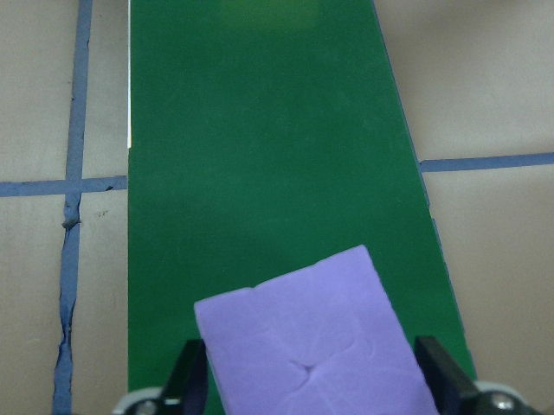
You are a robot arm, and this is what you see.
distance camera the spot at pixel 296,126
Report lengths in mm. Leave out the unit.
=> 217
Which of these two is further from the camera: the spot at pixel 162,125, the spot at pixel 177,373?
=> spot at pixel 162,125
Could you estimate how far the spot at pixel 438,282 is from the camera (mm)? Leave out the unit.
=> 191
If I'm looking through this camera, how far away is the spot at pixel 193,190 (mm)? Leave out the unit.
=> 196
